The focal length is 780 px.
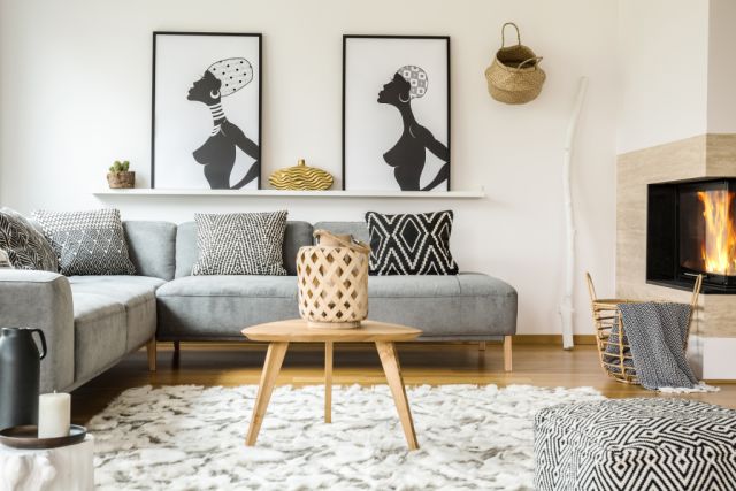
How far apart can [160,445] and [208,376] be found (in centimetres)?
136

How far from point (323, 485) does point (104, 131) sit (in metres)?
3.51

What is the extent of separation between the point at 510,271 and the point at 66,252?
269 centimetres

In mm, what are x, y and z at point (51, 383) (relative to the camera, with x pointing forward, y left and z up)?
(2559, 1037, -451)

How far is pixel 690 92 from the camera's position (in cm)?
398

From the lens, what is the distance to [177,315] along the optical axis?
4.02m

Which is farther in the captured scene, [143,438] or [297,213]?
[297,213]

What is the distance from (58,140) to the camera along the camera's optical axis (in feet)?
16.3

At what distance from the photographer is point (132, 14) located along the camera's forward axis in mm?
4977

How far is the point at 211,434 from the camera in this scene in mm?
2721

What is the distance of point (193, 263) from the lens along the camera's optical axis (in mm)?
4578

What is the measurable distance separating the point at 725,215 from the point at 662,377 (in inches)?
35.6

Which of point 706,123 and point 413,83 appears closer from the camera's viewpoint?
point 706,123

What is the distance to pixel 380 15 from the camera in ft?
16.5

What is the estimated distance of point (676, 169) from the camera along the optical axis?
4.12 metres

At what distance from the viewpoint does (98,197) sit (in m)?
4.98

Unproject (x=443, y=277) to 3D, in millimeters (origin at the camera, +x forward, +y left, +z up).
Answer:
(4293, -413, -177)

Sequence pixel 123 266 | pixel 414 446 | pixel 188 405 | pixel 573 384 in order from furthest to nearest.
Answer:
1. pixel 123 266
2. pixel 573 384
3. pixel 188 405
4. pixel 414 446

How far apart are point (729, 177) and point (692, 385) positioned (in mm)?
1039

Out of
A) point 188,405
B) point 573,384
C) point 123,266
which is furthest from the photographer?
point 123,266

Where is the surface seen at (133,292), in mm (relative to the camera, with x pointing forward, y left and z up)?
(3656, 1094, -220)

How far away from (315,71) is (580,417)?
361 centimetres

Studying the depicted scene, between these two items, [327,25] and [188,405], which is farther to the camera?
[327,25]
